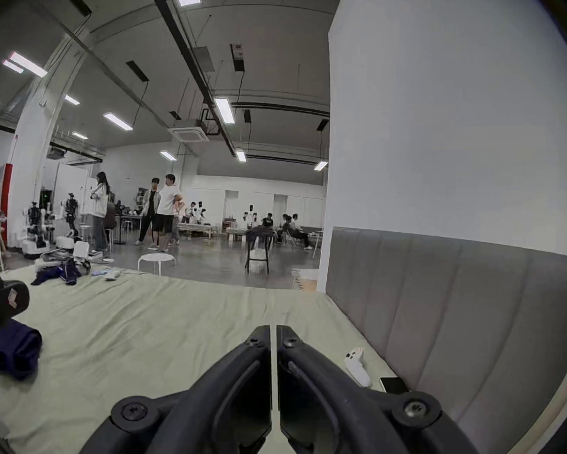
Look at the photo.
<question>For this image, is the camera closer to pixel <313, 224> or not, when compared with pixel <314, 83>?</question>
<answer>nope</answer>
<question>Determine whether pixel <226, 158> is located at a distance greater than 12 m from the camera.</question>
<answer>nope</answer>
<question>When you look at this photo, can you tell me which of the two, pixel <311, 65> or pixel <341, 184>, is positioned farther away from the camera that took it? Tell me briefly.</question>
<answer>Probably pixel <311, 65>.</answer>
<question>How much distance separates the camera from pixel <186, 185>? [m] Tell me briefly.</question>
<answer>It's roughly 7.12 m from the lens.</answer>
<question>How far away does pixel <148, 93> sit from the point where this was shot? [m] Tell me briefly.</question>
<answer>The camera is 4.90 m from pixel <148, 93>.</answer>
